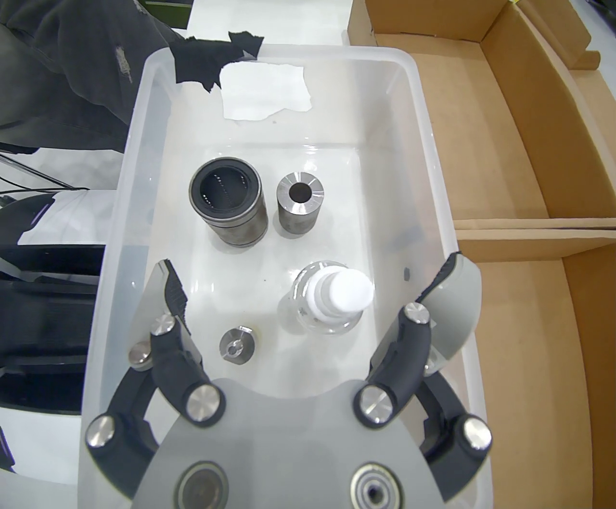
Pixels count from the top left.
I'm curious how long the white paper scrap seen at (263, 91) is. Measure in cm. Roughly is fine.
7
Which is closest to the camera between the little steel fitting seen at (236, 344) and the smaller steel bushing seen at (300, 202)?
little steel fitting
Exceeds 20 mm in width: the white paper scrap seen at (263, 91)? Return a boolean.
True
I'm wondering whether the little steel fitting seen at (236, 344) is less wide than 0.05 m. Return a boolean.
True
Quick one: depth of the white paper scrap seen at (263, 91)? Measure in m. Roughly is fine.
0.19
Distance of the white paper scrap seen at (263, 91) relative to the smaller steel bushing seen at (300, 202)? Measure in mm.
98
